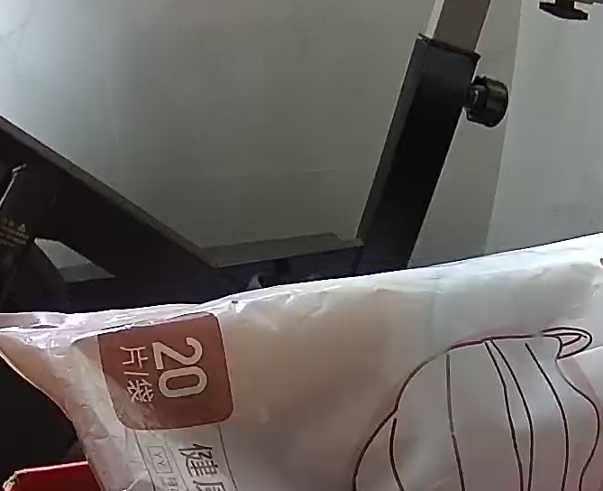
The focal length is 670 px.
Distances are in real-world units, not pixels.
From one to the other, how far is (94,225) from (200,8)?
361 millimetres

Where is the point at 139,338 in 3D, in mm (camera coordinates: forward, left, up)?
(144, 35, -20)

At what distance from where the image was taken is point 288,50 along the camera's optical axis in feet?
2.971

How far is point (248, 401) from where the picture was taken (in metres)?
0.145

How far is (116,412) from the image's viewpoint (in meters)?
0.134

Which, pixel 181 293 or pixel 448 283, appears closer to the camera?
pixel 448 283

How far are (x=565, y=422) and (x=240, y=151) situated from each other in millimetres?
823

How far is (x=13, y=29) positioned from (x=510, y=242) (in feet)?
2.654

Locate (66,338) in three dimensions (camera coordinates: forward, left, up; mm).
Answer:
(142, 52, -20)

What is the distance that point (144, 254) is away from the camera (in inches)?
27.21

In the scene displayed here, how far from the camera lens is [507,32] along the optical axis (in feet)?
3.157

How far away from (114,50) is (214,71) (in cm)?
13.8

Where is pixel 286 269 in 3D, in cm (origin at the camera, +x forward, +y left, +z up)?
(75.0, 1.7, -2.6)

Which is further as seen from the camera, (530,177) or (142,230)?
(530,177)

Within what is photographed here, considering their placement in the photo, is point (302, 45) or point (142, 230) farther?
point (302, 45)

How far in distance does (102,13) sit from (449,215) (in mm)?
626

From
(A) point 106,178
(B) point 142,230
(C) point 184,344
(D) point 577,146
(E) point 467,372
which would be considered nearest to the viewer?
(C) point 184,344

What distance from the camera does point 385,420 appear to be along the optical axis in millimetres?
156

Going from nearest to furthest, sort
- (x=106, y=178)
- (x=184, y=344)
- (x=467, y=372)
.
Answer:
(x=184, y=344) → (x=467, y=372) → (x=106, y=178)

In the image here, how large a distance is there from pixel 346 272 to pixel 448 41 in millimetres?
283

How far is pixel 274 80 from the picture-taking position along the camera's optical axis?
0.921m

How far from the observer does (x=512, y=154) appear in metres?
1.037

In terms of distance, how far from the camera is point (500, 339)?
17.5cm
